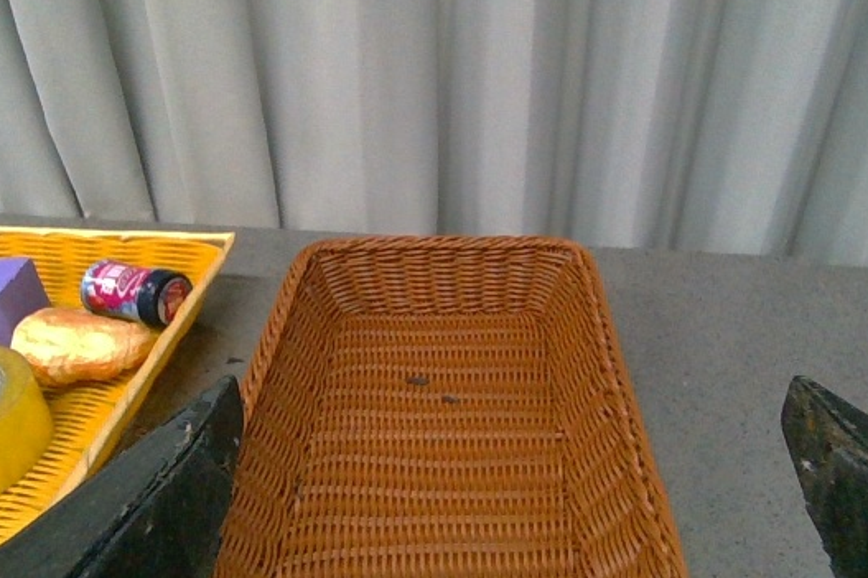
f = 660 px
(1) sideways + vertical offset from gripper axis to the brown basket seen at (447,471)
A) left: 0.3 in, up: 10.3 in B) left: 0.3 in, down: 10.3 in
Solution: B) left: 0.3 in, down: 10.3 in
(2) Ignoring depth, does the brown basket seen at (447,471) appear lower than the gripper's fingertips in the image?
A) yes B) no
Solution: A) yes
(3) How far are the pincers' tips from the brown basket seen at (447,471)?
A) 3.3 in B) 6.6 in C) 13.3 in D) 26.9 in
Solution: C) 13.3 in
